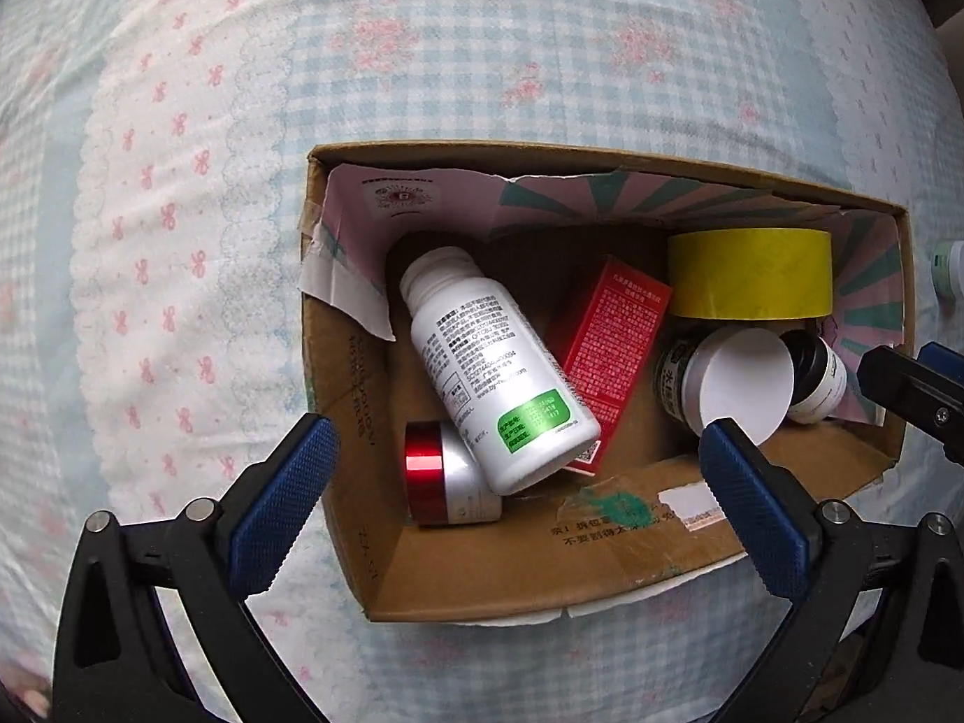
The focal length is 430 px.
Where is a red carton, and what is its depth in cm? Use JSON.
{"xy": [603, 331], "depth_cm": 19.6}
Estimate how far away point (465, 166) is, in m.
0.14
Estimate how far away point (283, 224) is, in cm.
20.3
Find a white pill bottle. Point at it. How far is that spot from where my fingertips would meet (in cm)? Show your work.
Where the fingertips would meet: pixel (518, 410), depth ~ 13.1 cm
White pill bottle: pixel (502, 388), depth ~ 15.1 cm
Forward = object depth - fingertip depth = 15.1 - 13.1 = 2.0 cm
Right of the fingertips ~ -0.6 cm
Down from the fingertips ~ -0.3 cm
Total distance = sqrt(forward**2 + right**2 + down**2) = sqrt(2.0**2 + (-0.6)**2 + (-0.3)**2) = 2.1 cm
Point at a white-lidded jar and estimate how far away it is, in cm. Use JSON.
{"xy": [735, 372], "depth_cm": 19.8}
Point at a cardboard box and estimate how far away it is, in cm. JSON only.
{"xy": [518, 565], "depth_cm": 15.8}
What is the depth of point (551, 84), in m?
0.23
